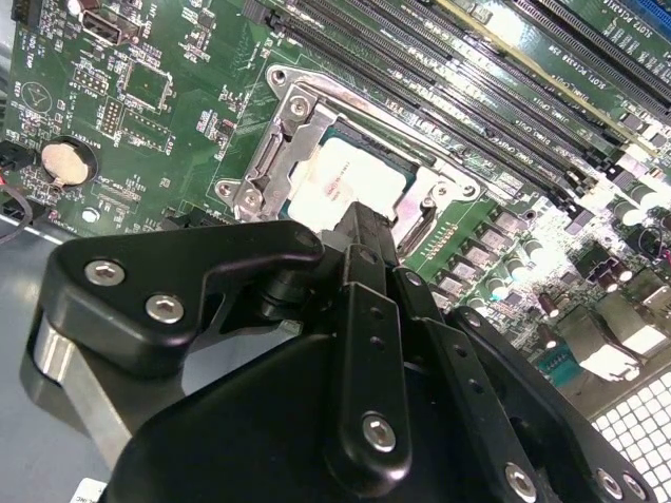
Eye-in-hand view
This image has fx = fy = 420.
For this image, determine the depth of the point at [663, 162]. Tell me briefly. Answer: From the viewpoint of this photo, the point at [663, 162] is 17.7 cm away.
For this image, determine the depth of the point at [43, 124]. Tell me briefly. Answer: From the viewpoint of this photo, the point at [43, 124] is 18.0 cm away.
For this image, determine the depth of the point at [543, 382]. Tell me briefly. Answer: From the viewpoint of this photo, the point at [543, 382] is 10.3 cm away.
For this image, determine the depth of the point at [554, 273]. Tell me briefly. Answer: From the viewpoint of this photo, the point at [554, 273] is 20.9 cm away.
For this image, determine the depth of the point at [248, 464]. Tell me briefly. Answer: From the viewpoint of this photo, the point at [248, 464] is 5.7 cm away.
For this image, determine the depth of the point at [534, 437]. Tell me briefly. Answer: From the viewpoint of this photo, the point at [534, 437] is 9.4 cm away.
